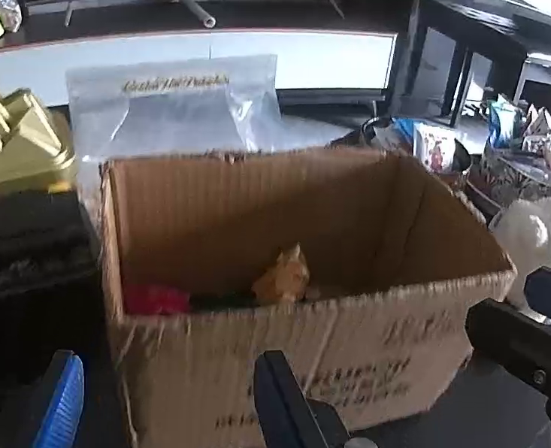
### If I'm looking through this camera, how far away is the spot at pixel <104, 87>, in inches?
15.0 inches.

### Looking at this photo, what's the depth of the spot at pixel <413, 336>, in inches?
I'd estimate 9.8 inches.

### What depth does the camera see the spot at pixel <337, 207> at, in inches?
Its depth is about 14.5 inches.

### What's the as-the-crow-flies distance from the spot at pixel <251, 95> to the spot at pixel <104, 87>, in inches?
approx 5.6 inches

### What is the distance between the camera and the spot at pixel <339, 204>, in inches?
14.5 inches, roughly.

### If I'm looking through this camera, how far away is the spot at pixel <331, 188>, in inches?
The depth is 14.0 inches.

